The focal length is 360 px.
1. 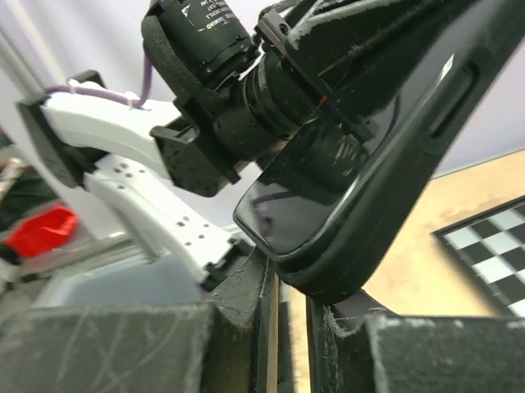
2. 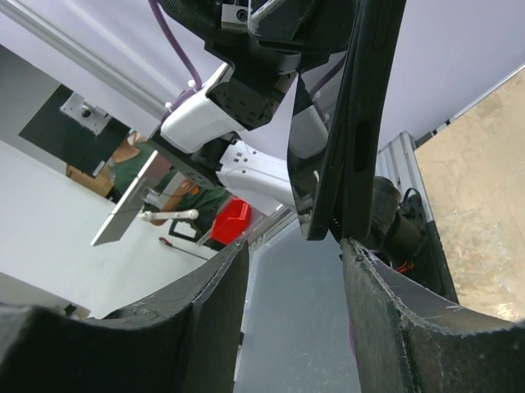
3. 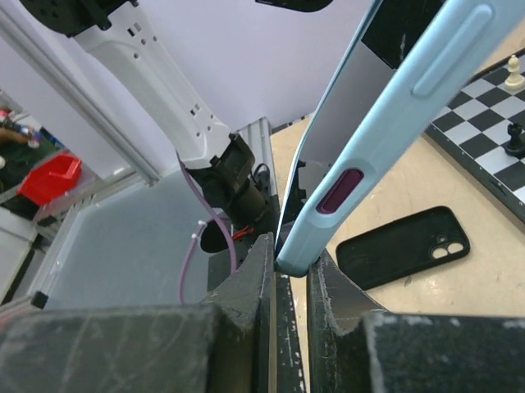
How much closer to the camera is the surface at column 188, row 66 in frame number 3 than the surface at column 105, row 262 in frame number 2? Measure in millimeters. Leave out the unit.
1982
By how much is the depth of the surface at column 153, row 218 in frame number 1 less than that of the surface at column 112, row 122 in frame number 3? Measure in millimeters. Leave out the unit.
330
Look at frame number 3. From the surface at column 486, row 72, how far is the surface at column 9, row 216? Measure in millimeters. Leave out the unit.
3247
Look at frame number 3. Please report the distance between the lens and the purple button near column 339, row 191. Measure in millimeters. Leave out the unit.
84
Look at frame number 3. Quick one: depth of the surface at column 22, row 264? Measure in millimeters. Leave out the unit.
2785
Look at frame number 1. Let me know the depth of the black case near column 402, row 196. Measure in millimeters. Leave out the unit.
78
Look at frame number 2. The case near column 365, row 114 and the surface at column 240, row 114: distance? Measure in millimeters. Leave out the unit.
244
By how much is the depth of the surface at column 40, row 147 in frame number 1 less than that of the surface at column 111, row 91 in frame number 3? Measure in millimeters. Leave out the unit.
301
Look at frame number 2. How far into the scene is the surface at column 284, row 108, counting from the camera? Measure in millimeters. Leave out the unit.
726
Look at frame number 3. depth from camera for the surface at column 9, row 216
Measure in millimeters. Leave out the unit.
2845
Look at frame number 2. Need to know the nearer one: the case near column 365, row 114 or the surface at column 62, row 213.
case near column 365, row 114
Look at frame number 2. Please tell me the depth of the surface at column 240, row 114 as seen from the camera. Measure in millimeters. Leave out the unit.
342
